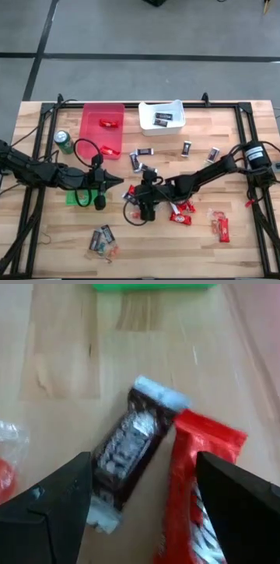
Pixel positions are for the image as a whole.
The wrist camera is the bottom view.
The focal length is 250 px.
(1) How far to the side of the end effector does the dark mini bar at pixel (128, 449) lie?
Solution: 0.4 inches left
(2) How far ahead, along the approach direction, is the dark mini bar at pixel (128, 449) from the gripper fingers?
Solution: 0.4 inches
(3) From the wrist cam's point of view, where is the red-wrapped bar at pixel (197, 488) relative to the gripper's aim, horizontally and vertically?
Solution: 0.7 inches right, 0.2 inches down
